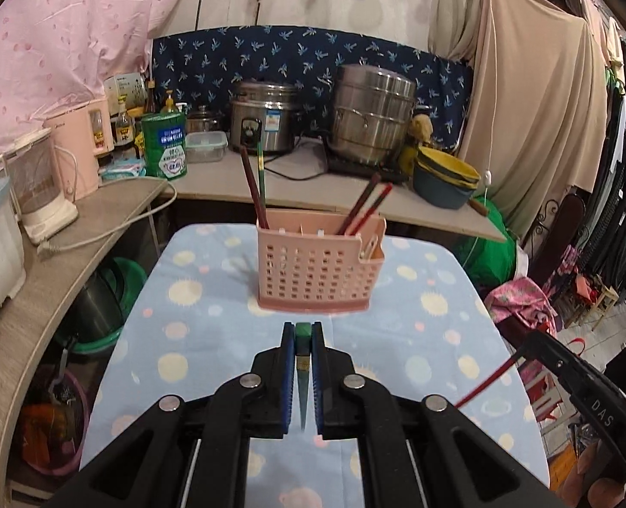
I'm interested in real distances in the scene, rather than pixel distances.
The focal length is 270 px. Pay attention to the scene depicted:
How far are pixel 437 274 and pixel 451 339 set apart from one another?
0.600 ft

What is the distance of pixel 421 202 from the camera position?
790mm

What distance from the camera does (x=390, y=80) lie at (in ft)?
2.076

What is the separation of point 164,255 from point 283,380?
0.495m

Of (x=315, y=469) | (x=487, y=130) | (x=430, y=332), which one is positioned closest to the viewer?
(x=315, y=469)

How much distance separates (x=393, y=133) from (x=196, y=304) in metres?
0.739

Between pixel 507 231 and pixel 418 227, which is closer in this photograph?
pixel 418 227

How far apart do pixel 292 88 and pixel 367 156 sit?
1.154ft

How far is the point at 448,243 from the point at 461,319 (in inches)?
19.92

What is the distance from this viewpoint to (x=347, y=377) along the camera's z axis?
0.262 ft

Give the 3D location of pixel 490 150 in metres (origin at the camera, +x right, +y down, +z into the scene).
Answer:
(0.788, -0.460, 0.912)

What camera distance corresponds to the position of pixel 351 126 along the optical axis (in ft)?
2.445

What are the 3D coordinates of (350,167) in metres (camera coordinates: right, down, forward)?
(0.121, -0.277, 0.809)

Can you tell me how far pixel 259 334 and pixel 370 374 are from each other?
172mm

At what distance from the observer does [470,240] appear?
904 mm

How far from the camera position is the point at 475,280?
37.00 inches

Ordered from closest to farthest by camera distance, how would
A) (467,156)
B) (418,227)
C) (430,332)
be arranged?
(430,332) < (418,227) < (467,156)

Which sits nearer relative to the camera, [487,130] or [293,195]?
[293,195]

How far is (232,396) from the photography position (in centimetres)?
7.0

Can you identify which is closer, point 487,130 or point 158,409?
point 158,409

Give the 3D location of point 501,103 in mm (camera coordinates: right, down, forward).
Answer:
(827, -658, 793)

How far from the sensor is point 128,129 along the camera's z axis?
69.7 cm

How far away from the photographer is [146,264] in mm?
710
